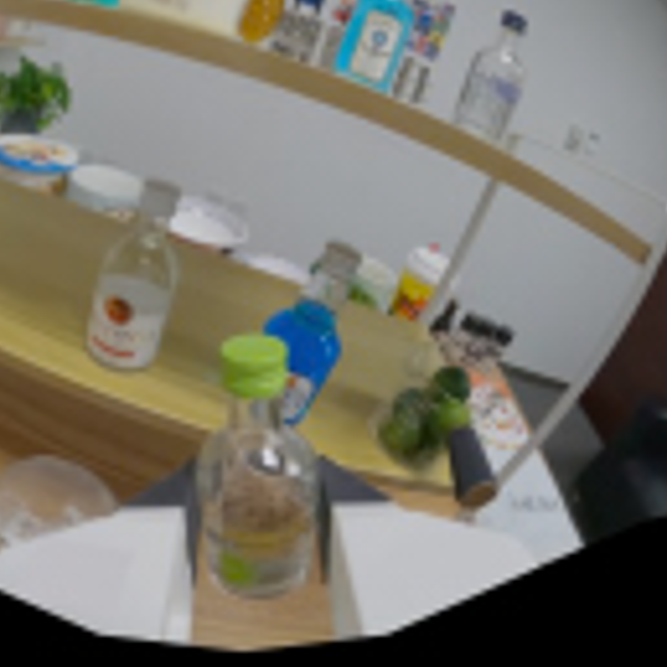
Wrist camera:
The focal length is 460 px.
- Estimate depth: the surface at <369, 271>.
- 68.2 cm, roughly.
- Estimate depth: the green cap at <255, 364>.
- 9.8 cm, roughly.
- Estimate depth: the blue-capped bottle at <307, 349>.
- 21.2 cm, roughly.
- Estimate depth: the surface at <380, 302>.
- 68.1 cm, roughly.
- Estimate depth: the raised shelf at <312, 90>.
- 13.3 cm, roughly.
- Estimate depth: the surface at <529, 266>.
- 228.9 cm, roughly.
